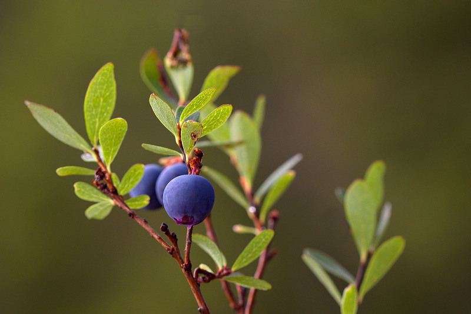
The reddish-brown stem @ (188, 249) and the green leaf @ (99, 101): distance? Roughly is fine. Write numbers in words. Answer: Three centimetres.
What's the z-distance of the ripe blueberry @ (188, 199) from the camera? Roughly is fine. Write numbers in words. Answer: Seven centimetres.
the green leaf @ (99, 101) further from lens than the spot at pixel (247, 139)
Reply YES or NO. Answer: NO.
